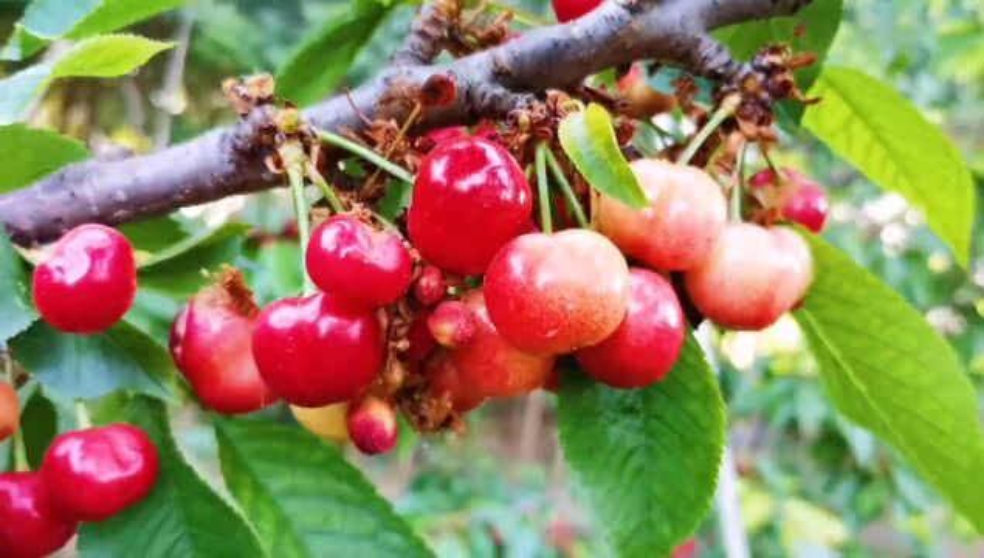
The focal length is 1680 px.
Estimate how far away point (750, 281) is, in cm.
25.9
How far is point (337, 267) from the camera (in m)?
0.235
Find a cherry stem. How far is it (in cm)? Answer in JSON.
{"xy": [364, 154], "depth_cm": 25.2}
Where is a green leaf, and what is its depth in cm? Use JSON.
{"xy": [894, 151], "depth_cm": 32.7}
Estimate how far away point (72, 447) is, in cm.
26.2
